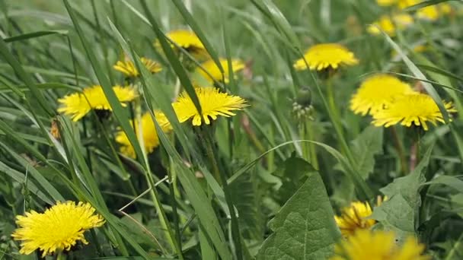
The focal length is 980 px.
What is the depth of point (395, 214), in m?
0.465
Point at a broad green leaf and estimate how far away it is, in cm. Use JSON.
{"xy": [403, 201], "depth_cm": 46.7}
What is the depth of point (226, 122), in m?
0.600
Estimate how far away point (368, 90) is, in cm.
58.6
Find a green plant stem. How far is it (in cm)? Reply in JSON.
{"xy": [152, 182], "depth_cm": 44.9}
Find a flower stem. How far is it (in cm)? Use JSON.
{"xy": [311, 144], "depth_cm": 53.8}
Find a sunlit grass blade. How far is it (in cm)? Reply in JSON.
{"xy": [35, 35], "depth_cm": 50.9}
